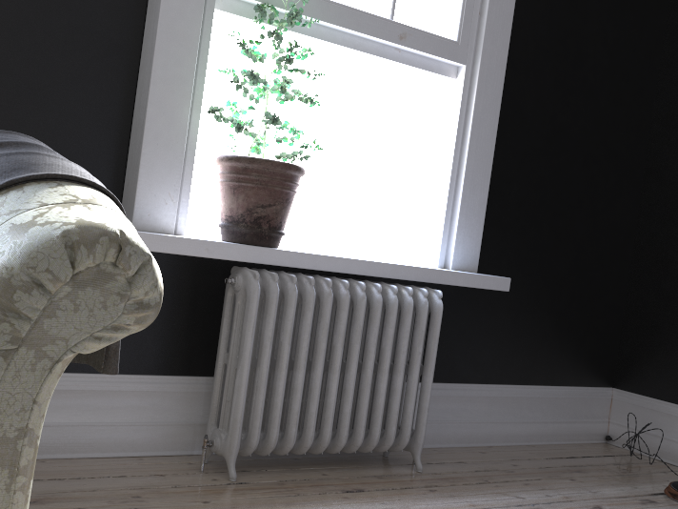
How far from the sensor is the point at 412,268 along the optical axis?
380 centimetres

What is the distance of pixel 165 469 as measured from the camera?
3.27 meters

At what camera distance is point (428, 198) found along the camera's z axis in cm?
438

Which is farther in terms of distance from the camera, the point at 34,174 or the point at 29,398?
the point at 34,174

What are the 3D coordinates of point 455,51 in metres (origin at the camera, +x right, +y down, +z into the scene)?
(0.56, -0.97, 4.08)

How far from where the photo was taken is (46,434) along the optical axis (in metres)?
3.16

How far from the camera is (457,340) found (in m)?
4.42

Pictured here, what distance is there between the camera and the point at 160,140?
10.5 ft

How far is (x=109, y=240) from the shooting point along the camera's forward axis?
1526 mm

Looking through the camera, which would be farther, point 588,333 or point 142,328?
point 588,333

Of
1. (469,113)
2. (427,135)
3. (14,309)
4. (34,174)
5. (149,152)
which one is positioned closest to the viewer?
(14,309)

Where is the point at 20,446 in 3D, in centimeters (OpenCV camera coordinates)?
(-57, 34, 148)

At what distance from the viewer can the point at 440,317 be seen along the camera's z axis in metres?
3.80

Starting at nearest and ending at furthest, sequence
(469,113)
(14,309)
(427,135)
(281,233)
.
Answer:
(14,309) → (281,233) → (469,113) → (427,135)

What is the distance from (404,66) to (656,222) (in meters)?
2.01

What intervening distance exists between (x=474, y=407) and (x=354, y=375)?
119 cm

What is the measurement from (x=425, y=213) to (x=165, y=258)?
1.52 m

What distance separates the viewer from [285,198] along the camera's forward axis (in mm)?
3367

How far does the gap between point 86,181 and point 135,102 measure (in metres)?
1.50

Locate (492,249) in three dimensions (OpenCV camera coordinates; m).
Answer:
(0.81, -0.03, 4.50)

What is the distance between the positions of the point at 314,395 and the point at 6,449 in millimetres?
2052

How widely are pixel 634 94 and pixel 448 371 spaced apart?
2.04 metres
